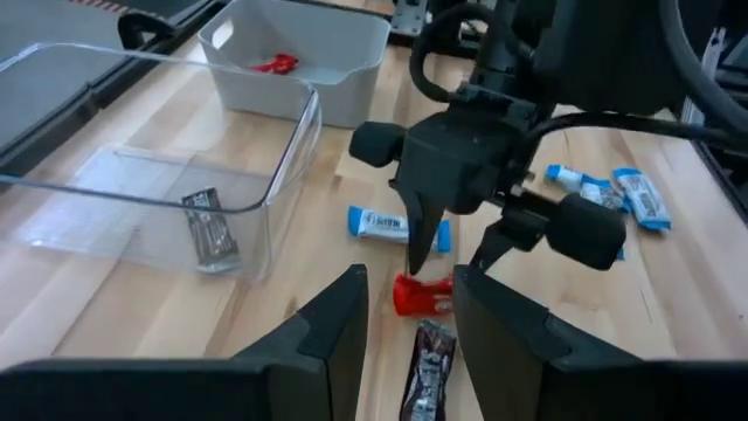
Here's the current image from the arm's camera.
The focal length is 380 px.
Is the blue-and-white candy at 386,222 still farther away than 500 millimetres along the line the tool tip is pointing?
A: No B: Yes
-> A
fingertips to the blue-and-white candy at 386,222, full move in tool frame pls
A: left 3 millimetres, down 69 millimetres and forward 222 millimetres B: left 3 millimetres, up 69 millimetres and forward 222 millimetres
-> A
